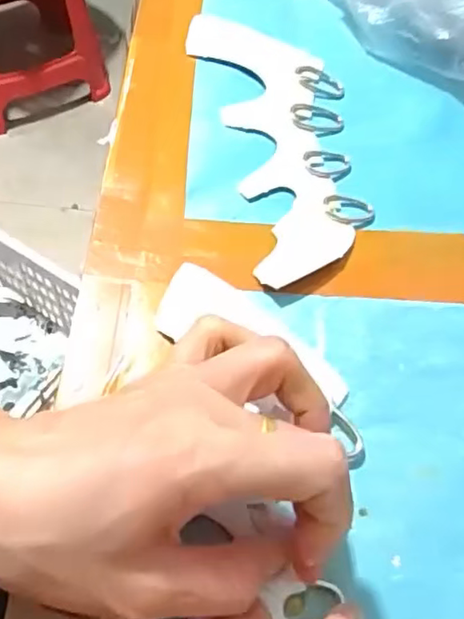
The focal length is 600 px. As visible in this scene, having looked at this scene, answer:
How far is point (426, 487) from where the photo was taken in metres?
0.260

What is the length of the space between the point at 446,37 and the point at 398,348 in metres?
0.201

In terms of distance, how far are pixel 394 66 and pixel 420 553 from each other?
0.289m

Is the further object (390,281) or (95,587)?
(390,281)

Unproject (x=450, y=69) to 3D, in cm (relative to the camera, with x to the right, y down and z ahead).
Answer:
(13.6, -15.0, 36.7)

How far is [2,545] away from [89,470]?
33 millimetres

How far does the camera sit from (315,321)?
0.952 feet

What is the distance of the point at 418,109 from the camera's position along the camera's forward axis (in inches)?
14.63

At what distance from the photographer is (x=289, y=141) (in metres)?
0.348

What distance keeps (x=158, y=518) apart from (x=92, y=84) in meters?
1.351

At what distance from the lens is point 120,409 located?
8.35 inches

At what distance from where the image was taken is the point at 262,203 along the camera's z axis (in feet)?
1.064

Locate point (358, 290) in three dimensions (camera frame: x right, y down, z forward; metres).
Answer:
(0.063, -0.010, 0.305)

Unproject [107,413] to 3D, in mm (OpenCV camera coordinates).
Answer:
(-44, 36, 212)

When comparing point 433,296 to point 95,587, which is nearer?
point 95,587

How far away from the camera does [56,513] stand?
19.1 cm

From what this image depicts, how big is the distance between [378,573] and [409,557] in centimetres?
1.4

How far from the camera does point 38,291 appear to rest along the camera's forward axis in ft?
3.225

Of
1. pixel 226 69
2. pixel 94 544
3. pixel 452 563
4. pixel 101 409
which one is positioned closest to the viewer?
pixel 94 544

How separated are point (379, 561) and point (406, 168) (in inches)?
8.17

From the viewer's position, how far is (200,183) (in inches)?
12.96

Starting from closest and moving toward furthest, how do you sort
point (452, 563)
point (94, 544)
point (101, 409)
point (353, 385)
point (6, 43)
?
1. point (94, 544)
2. point (101, 409)
3. point (452, 563)
4. point (353, 385)
5. point (6, 43)

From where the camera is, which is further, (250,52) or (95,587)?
(250,52)
